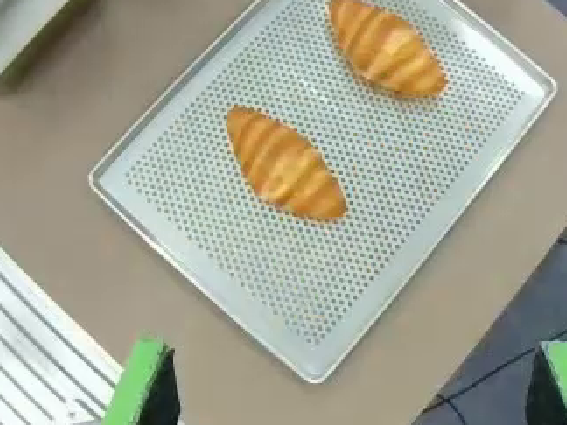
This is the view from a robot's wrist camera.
### Is it a mistake to think the bread located at (286, 161) is larger in real life than the tray located at (461, 146)?
yes

### Photographed from the same distance, which would take up more pixels in the image, the tray located at (461, 146) or the bread located at (286, 161)?
the tray

